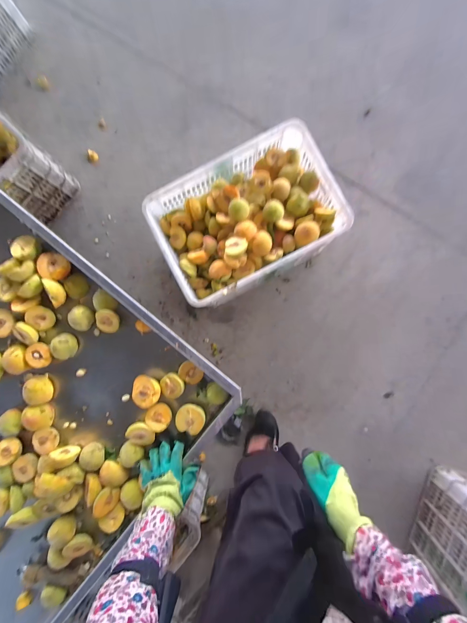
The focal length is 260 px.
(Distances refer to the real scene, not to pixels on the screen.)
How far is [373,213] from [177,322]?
87.0 centimetres

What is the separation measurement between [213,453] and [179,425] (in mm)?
549

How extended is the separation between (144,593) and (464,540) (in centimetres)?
100.3

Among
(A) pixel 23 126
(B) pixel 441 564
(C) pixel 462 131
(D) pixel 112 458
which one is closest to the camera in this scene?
(D) pixel 112 458

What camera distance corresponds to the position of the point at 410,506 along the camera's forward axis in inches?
38.61

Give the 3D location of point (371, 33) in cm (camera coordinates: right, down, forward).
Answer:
(55.6, -112.2, 104.4)

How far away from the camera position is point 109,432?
0.614 metres

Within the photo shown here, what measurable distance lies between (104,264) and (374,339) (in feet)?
3.578

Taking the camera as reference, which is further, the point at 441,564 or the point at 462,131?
the point at 462,131

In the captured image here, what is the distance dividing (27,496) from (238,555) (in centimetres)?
55.0

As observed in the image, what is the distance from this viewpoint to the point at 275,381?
3.283ft

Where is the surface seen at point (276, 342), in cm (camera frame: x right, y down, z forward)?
(16.6, 11.9, 100.3)

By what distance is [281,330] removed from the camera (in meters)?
1.002

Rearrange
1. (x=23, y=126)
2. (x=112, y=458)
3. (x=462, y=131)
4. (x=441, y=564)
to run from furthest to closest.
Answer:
1. (x=23, y=126)
2. (x=462, y=131)
3. (x=441, y=564)
4. (x=112, y=458)

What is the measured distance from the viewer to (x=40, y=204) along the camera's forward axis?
3.144 ft

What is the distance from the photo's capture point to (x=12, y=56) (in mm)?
1075

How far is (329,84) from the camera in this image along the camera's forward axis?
101.1cm

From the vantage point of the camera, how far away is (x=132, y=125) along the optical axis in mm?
1039

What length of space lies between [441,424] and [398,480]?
27.1cm

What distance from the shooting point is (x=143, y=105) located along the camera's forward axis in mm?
1035

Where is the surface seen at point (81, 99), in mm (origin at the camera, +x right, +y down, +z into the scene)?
(-596, -828, 1013)

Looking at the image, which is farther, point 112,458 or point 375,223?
point 375,223
